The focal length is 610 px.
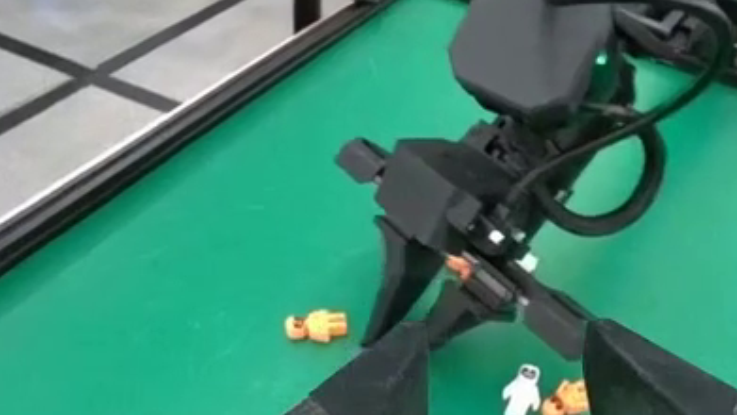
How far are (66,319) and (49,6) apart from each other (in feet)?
7.24

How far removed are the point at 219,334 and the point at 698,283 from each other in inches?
13.16

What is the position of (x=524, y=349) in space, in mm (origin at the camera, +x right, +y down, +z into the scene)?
(100, 90, 374)

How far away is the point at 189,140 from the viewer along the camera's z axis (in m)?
0.51

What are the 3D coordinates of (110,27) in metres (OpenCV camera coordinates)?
(-0.843, -0.592, 2.185)

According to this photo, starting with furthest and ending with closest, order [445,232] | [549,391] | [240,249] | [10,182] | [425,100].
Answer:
[10,182] > [425,100] > [240,249] > [549,391] > [445,232]

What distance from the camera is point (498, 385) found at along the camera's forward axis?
354mm

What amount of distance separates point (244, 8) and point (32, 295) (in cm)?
214.3

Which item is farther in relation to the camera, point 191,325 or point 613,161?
point 613,161

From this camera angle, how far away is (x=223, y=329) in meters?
0.38

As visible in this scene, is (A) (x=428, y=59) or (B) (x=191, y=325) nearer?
(B) (x=191, y=325)

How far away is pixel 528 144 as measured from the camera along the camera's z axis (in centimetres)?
28.8

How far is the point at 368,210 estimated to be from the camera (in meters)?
0.47

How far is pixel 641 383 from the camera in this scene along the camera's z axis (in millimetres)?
75

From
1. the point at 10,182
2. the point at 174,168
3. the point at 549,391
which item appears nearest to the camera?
the point at 549,391

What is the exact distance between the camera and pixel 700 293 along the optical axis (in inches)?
16.26

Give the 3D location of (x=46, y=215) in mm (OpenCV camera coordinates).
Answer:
(-208, 7, 429)

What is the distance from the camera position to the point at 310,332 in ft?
1.23

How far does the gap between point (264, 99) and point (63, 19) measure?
193.8 centimetres

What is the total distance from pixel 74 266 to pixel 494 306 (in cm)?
27.1

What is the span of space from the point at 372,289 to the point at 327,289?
1.16 inches

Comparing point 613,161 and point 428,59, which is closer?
point 613,161

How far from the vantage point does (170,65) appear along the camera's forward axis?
2037 mm
